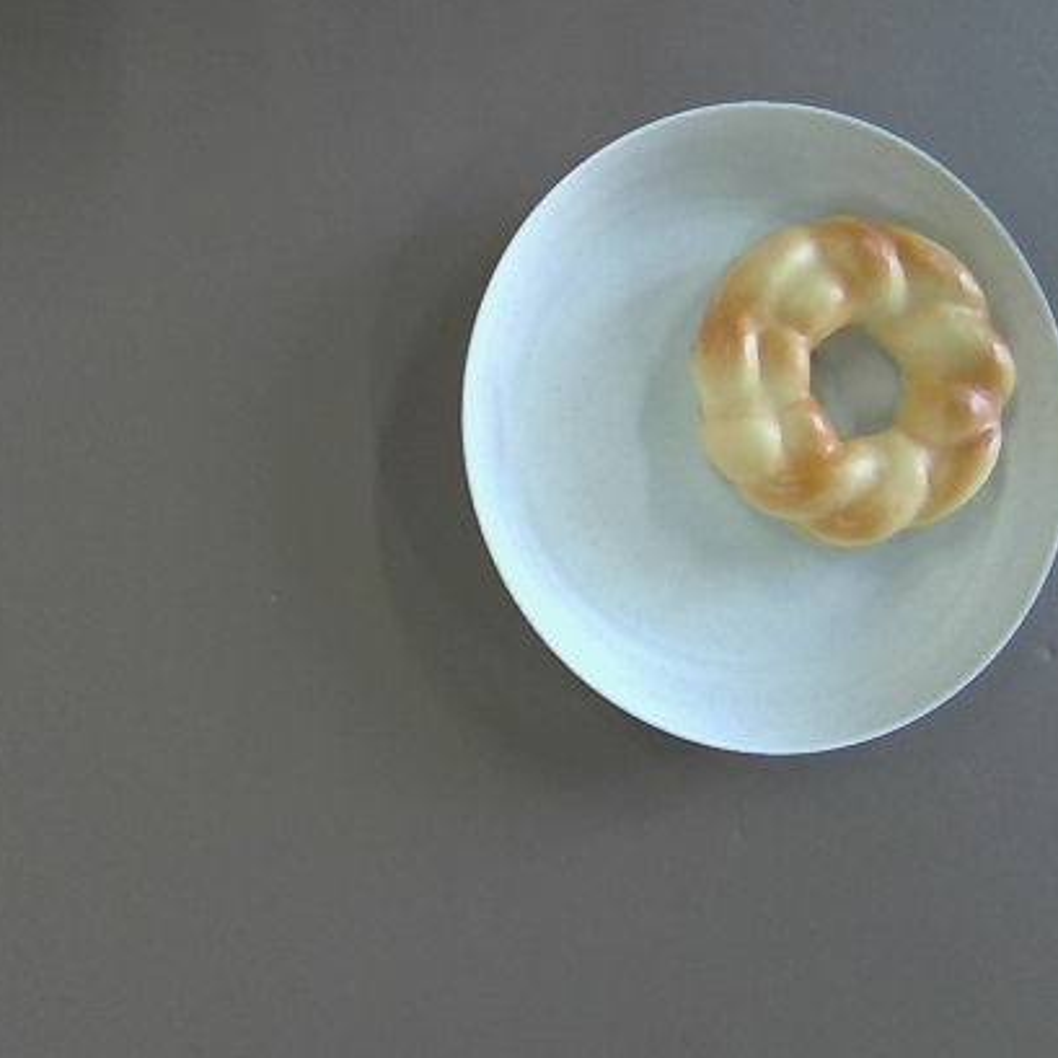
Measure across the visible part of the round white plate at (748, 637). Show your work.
Real size ≈ 20.8 cm
Edge pixels: (768, 104), (768, 751)
Size in the image = 751 - 104 = 647 px
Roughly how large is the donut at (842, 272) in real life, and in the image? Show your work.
Real size ≈ 10.1 cm
Edge pixels: (712, 308), (996, 450)
Size in the image = sqrt((996 - 712)^2 + (450 - 308)^2) = 318 px
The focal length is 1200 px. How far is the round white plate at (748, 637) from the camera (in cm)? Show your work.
Distance = focal length * real size / size in the image = 1200 * 20.8 / 647 = 38.6 cm
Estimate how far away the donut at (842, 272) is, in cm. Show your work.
Distance = focal length * real size / size in the image = 1200 * 10.1 / 318 = 38.1 cm
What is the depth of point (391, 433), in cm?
39.8
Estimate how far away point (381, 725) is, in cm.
38.4
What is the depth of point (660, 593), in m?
0.389
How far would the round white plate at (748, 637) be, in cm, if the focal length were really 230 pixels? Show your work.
Distance = focal length * real size / size in the image = 230 * 20.8 / 647 = 7.4 cm
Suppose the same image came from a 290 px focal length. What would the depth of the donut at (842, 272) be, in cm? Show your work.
Distance = focal length * real size / size in the image = 290 * 10.1 / 318 = 9.2 cm
